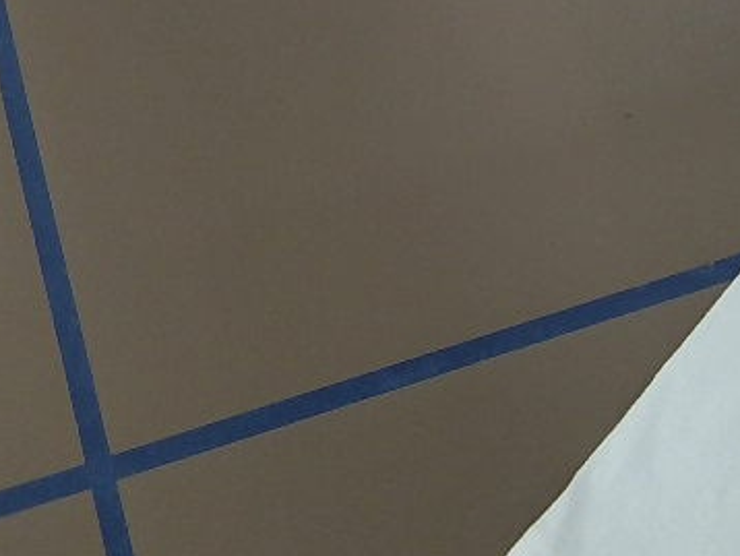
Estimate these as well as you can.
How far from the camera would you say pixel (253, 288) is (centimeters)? approximately 41.4 cm
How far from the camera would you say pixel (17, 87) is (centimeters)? approximately 42.9 cm
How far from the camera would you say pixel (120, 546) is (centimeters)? approximately 39.4 cm
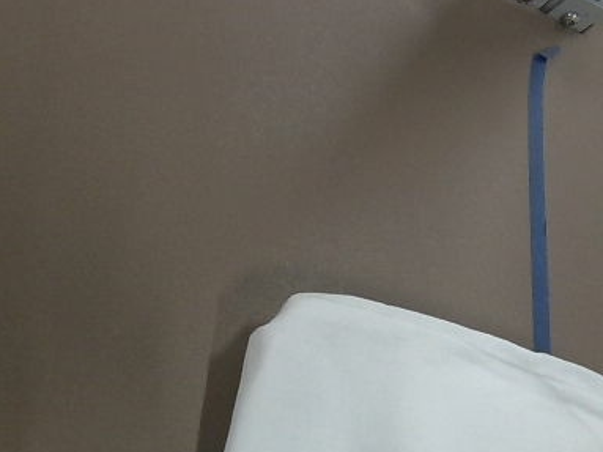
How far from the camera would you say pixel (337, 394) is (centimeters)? approximately 27.0 cm
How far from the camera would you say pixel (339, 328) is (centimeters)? approximately 28.0 cm
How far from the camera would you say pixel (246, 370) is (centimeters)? approximately 25.8 cm
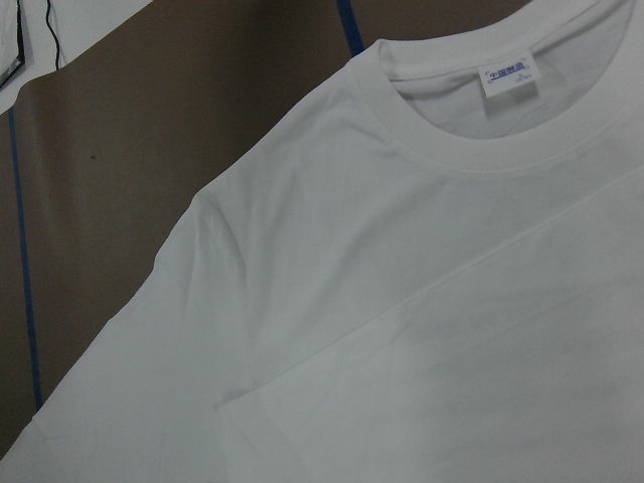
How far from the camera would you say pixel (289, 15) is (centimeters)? approximately 36.1 cm
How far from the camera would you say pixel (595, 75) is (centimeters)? approximately 26.0 cm
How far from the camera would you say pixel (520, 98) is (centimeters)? approximately 27.7 cm
